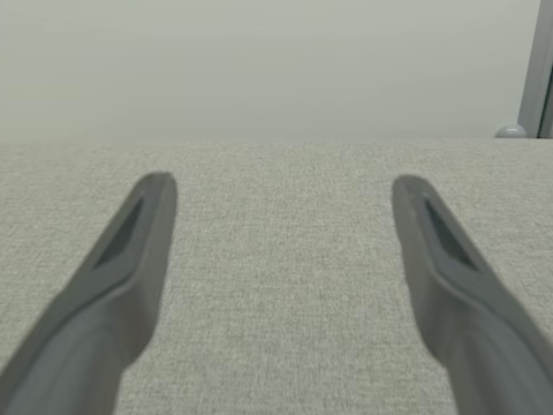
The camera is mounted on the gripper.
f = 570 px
Point column 186, row 397 or point column 136, row 300: which one is farther away from the camera? It's point column 186, row 397.
Point column 319, row 321 or point column 191, row 148: which one is farther away from the camera? It's point column 191, row 148.
Point column 392, row 383 or point column 470, row 1: which one is farther away from the camera? It's point column 470, row 1.
Estimate the camera's range to point column 176, row 119. It's about 77.1 cm away.
